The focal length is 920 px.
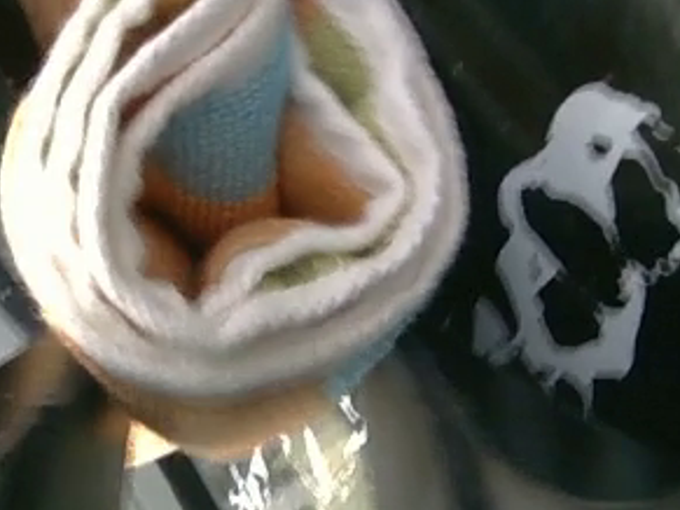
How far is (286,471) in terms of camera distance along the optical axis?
0.218 m

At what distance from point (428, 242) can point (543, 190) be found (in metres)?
0.019

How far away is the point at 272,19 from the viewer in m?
0.101

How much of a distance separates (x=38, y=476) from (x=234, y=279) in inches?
1.21

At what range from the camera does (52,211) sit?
9.5 cm

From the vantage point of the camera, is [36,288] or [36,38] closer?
[36,288]

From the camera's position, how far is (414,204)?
101mm

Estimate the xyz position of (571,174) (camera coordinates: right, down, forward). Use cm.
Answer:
(2.6, -0.9, 10.7)

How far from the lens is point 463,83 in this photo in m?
0.116

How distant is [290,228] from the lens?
0.100 m

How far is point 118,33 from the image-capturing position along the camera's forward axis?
0.318ft

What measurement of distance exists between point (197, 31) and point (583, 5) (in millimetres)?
41

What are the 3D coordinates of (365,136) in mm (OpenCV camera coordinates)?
(3, -13, 104)

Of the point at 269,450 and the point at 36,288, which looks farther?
the point at 269,450

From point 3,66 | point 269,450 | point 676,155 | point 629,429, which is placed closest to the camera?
point 676,155

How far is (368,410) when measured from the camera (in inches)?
4.87

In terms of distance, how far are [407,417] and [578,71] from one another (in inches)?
1.62

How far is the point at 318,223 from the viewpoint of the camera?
104mm

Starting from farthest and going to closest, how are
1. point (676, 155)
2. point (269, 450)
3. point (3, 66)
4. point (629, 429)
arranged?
point (269, 450), point (3, 66), point (629, 429), point (676, 155)

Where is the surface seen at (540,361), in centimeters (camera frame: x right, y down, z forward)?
(2.6, 1.4, 12.4)

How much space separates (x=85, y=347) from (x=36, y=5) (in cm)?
9.5

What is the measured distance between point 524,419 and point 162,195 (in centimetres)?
4.4

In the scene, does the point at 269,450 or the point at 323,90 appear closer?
the point at 323,90
